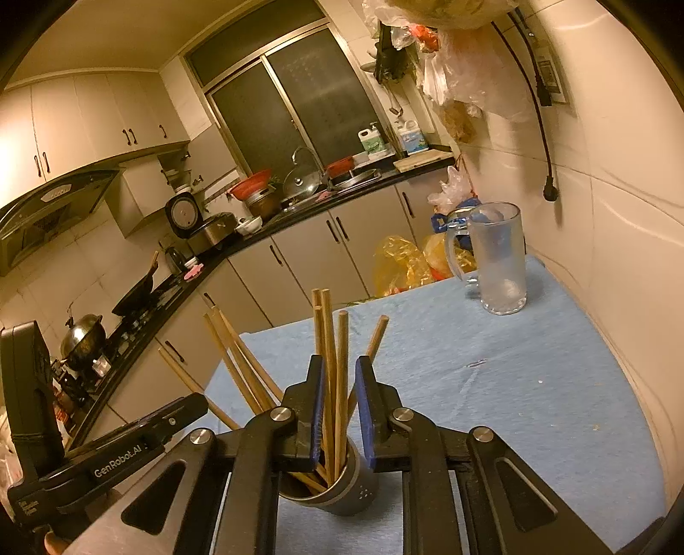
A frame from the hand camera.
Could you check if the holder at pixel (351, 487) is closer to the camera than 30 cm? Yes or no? Yes.
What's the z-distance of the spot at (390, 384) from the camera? 33.9 cm.
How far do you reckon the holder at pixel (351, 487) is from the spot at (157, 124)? 219.5 cm.
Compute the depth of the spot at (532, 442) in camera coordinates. 18.1 cm.
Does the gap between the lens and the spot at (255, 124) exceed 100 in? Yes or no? No.
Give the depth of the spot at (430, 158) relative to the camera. 113.0 cm.
